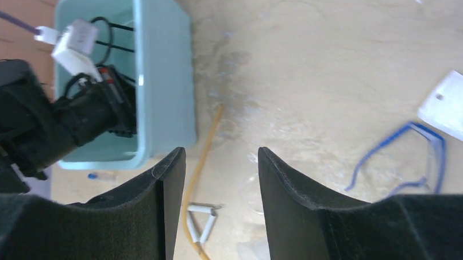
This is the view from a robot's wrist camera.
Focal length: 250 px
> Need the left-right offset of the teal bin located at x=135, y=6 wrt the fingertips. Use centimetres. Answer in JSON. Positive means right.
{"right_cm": -11.2}
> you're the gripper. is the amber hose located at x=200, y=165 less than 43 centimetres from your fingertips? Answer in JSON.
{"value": true}
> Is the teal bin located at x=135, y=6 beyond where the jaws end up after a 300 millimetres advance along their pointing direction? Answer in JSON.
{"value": false}
